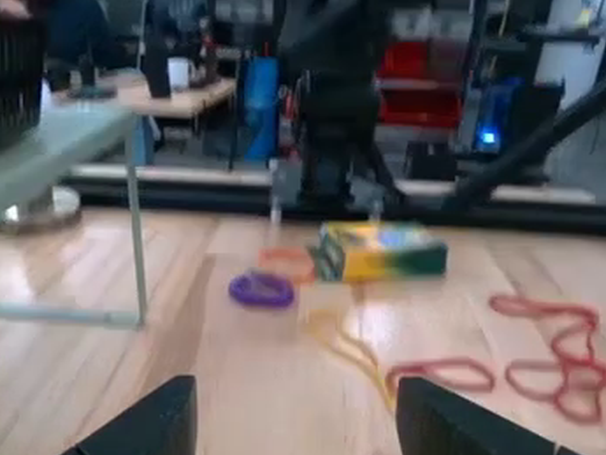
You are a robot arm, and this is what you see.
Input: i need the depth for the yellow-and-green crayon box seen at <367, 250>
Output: Around 49.2 centimeters.
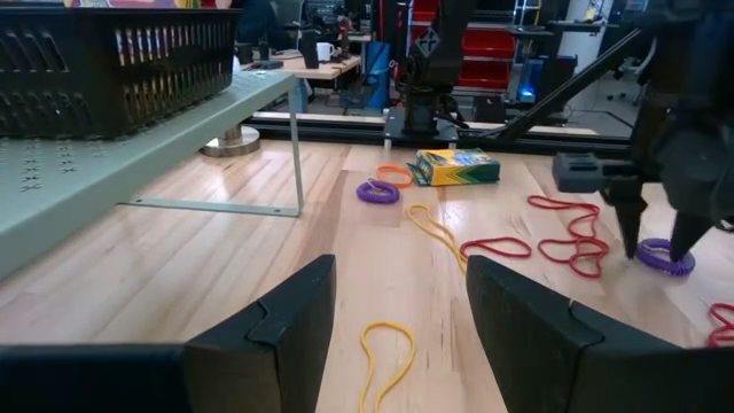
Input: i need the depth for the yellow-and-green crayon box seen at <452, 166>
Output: Around 49.1 centimeters.
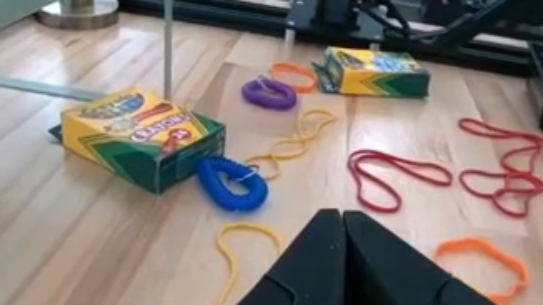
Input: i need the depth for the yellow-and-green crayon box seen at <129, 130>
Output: Around 37.5 centimeters.
